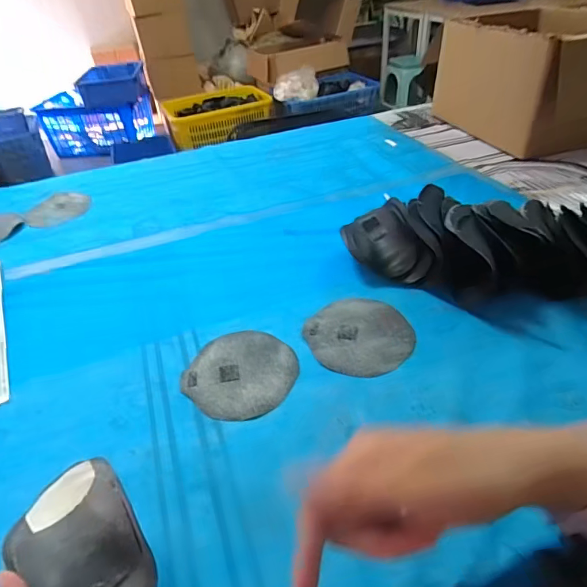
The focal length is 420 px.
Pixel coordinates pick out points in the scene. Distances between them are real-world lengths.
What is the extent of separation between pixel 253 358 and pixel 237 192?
543 millimetres

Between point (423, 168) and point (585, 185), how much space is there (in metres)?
0.324

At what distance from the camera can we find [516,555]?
1.275 ft

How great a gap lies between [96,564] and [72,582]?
0.85 inches

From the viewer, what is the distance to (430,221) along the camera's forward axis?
24.84 inches

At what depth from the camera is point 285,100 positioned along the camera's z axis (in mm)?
2708

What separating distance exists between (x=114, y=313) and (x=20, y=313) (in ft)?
0.520

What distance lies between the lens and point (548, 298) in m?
0.576

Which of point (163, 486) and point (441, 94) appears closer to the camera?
point (163, 486)

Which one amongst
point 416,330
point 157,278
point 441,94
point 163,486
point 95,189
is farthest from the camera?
point 441,94

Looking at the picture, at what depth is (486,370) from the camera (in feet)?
1.706

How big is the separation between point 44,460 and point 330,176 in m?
0.824

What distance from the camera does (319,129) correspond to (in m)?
1.264

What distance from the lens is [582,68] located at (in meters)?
1.024

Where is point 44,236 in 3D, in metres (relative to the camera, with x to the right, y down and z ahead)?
(-0.539, -0.122, 0.899)

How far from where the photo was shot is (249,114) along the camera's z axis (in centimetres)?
271.7

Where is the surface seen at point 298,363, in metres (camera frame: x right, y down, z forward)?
(0.007, 0.096, 0.573)

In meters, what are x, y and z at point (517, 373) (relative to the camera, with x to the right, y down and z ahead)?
(0.279, 0.099, 0.518)

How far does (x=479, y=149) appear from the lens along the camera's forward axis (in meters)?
1.034

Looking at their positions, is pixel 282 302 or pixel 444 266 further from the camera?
pixel 282 302

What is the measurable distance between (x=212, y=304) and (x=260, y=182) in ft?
1.551

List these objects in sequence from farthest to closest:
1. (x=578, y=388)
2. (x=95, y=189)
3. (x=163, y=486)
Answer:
1. (x=95, y=189)
2. (x=578, y=388)
3. (x=163, y=486)

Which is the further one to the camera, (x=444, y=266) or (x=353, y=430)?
(x=444, y=266)
